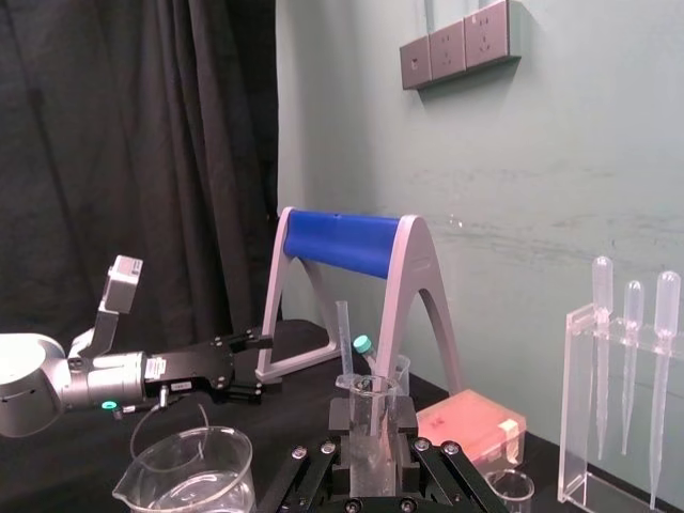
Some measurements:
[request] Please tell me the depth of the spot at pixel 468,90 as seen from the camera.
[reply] 80.1 cm
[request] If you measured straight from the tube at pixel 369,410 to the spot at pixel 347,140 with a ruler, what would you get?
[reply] 107.9 cm
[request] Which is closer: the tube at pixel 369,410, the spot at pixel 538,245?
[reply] the tube at pixel 369,410
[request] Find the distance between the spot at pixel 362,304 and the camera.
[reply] 125.3 cm
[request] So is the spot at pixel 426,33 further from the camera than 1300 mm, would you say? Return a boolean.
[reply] false
